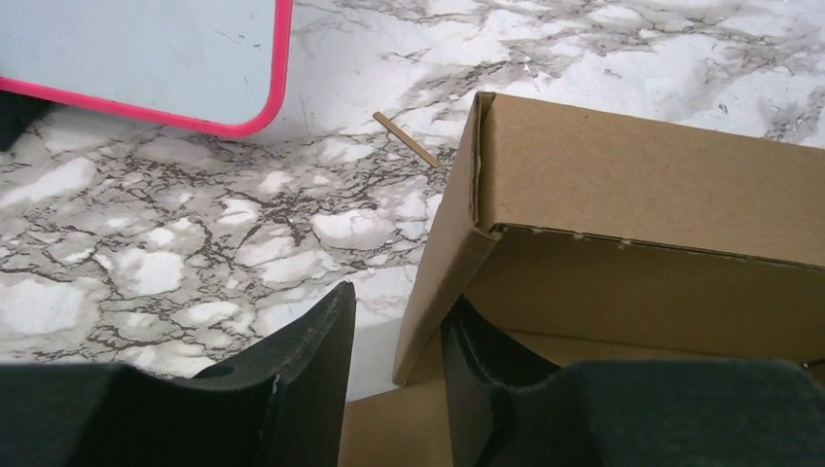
Input: teleop check: sideways distance from claw to the box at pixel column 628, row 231? (in cm)
Output: 4.1 cm to the right
Input: If the hand keeps moving straight where it points, how far until the fingertips are level with the small wooden stick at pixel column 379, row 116? (in cm)
Output: 12.9 cm
Input: How far across, left or right, is the whiteboard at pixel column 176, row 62 from the jaws? (in cm)
Output: 9.6 cm to the left
Input: You're trying to reach the small wooden stick. Move left or right?
Output: left
Input: What's the forward offset of the whiteboard from the fingertips along the tool axis? (in cm)
Output: 9.5 cm
